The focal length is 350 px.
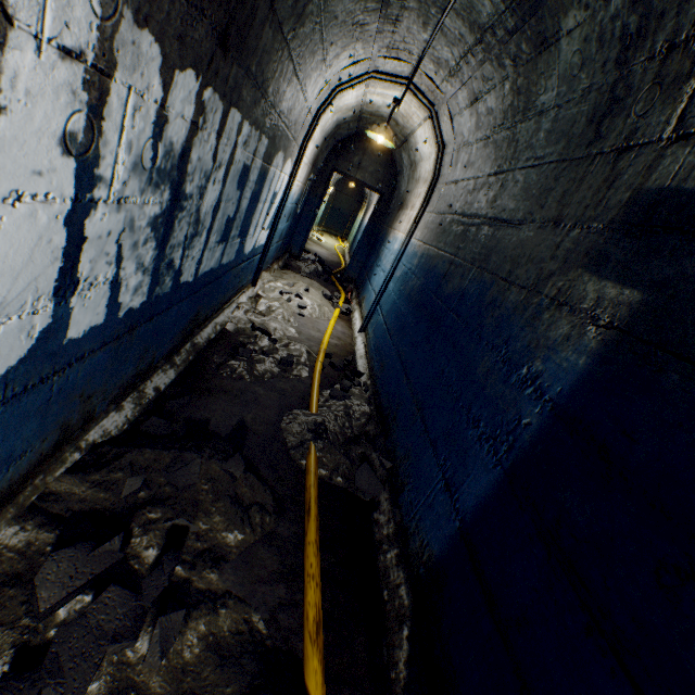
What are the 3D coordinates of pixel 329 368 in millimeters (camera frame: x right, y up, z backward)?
(-197, -233, -3816)

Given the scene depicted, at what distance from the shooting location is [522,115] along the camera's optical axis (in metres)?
2.37

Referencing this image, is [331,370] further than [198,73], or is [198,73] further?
[331,370]

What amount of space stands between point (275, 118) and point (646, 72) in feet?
7.31

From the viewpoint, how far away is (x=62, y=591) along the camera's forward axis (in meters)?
1.13

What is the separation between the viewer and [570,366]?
1291 mm

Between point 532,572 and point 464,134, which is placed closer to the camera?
point 532,572

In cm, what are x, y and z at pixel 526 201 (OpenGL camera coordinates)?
(107, 88, -209)

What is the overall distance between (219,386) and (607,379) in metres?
2.40

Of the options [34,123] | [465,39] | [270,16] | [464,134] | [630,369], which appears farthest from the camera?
[464,134]

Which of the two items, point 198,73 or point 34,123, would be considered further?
point 198,73

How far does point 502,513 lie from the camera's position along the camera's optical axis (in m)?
1.32

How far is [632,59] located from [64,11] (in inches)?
79.9

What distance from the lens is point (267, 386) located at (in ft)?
9.73

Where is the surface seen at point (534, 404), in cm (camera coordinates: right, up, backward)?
(75, -23, -138)

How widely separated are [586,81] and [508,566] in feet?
7.43

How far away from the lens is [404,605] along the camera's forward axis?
1607 millimetres

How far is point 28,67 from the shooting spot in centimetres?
72

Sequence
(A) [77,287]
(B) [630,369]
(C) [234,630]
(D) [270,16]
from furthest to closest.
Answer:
(D) [270,16], (C) [234,630], (A) [77,287], (B) [630,369]

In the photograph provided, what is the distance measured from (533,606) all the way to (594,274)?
119cm

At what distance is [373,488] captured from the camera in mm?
2275

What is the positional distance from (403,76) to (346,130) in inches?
117

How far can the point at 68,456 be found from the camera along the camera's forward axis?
60.4 inches
